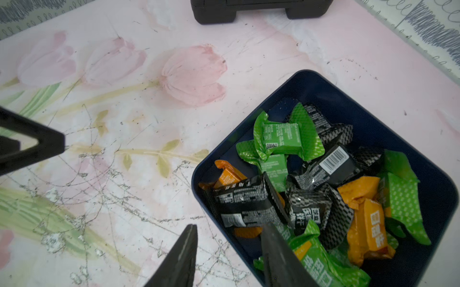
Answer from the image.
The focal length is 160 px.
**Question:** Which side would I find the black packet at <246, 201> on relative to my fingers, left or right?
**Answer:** Going by the photo, right.

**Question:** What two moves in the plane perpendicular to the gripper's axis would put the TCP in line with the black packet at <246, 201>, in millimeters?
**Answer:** Shift 17 millimeters right and 27 millimeters down.

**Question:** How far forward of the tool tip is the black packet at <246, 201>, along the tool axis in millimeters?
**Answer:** Roughly 49 millimeters.

